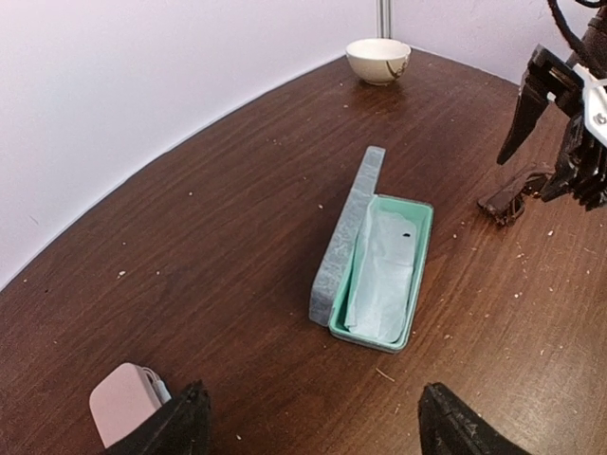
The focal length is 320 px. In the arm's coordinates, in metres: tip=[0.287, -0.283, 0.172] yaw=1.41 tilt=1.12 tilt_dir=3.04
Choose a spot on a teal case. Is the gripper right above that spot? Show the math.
Teal case: at (418, 212)
Where the gripper would land: (341, 435)
Gap right in the picture: about 0.093 m
Gap up in the picture: about 0.209 m
Picture right, in the arm's axes = (cos(yaw), sin(yaw)) = (cos(1.41), sin(1.41)) = (0.160, 0.987)
Picture up, in the arm's axes = (-sin(yaw), cos(yaw)) = (-0.987, 0.160)
Move = gap right * picture right + gap up * picture up = 0.093 * (0.160, 0.987) + 0.209 * (-0.987, 0.160) = (-0.191, 0.125) m
New position = tip + move = (0.287, -0.283) + (-0.191, 0.125) = (0.096, -0.158) m
Distance to move = sqrt((-0.191)^2 + 0.125^2) = 0.228 m
Lined up (within 0.02 m)? 0.228 >= 0.02, so no
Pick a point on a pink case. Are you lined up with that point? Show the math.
Pink case: at (120, 403)
Where the gripper would land: (341, 435)
Gap right in the picture: about -0.178 m
Gap up in the picture: about 0.008 m
Picture right, in the arm's axes = (cos(yaw), sin(yaw)) = (cos(1.41), sin(1.41)) = (0.160, 0.987)
Picture up, in the arm's axes = (-sin(yaw), cos(yaw)) = (-0.987, 0.160)
Move = gap right * picture right + gap up * picture up = -0.178 * (0.160, 0.987) + 0.008 * (-0.987, 0.160) = (-0.036, -0.174) m
New position = tip + move = (0.287, -0.283) + (-0.036, -0.174) = (0.251, -0.457) m
Distance to move = sqrt((-0.036)^2 + (-0.174)^2) = 0.178 m
Lined up (within 0.02 m)? 0.178 >= 0.02, so no
